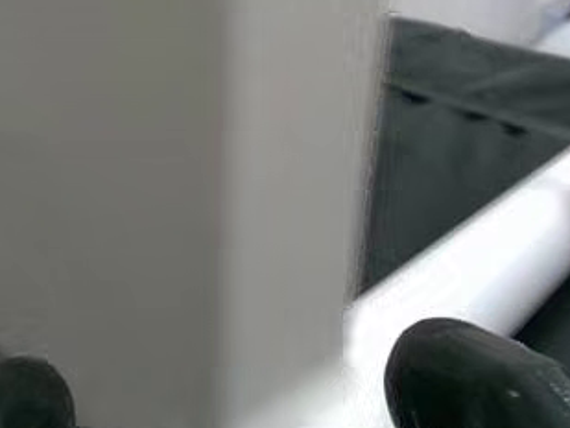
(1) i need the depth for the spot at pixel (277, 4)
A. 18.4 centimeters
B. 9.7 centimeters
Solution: B. 9.7 centimeters
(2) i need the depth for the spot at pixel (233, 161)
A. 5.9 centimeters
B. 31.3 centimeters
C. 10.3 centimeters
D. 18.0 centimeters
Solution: C. 10.3 centimeters
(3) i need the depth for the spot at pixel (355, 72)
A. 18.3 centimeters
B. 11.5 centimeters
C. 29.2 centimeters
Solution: B. 11.5 centimeters
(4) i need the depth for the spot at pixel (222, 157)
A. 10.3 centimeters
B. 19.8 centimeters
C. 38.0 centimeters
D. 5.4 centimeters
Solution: A. 10.3 centimeters
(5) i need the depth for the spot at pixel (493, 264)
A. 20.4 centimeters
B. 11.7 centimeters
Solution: A. 20.4 centimeters
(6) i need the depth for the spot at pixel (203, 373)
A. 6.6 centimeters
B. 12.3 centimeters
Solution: B. 12.3 centimeters
